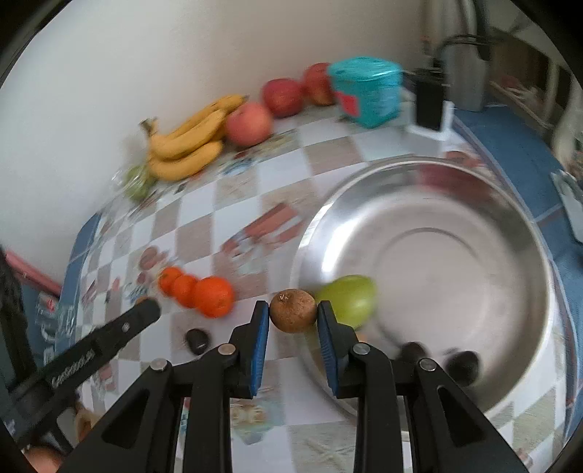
The spot at pixel (173, 316) is at a depth of 23.1 centimeters.
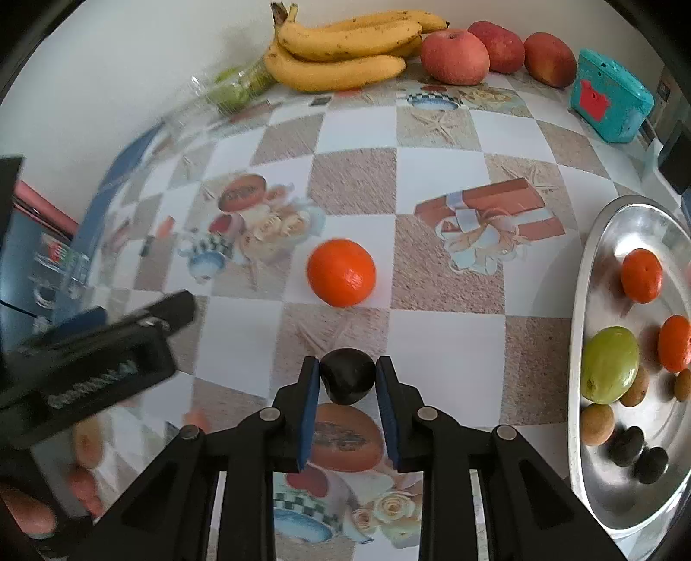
The spot at pixel (542, 130) is at a depth of 14.9 centimeters.
